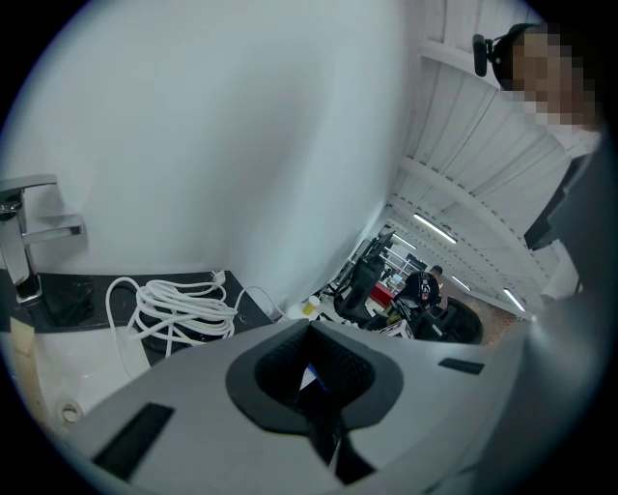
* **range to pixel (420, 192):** 3.50 m
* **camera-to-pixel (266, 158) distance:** 0.46 m
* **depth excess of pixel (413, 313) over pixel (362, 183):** 0.39 m
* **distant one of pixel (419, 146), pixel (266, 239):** pixel (419, 146)
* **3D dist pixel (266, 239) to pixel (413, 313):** 2.44 m
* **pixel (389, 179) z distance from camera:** 2.80 m
